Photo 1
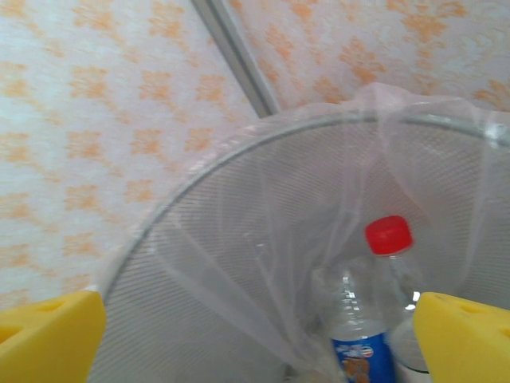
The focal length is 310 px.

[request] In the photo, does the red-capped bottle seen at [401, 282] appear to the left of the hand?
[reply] no
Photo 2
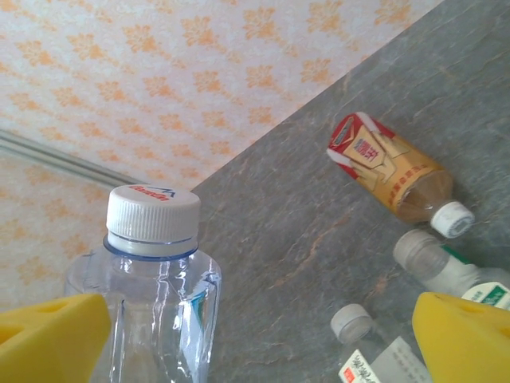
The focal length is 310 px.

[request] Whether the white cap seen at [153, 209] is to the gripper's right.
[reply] no
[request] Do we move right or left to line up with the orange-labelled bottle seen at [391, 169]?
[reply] right
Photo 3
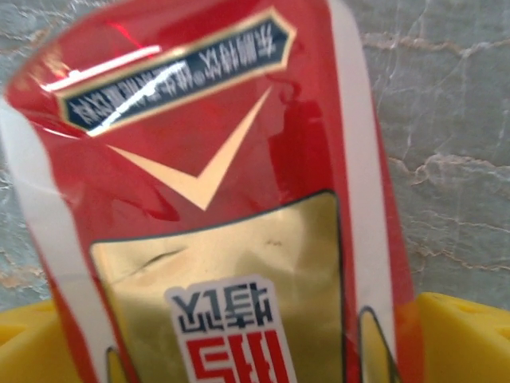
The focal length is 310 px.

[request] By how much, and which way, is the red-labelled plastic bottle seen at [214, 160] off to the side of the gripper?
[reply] left: 0.3 inches
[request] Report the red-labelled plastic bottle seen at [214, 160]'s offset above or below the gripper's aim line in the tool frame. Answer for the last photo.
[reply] up: 2.2 inches
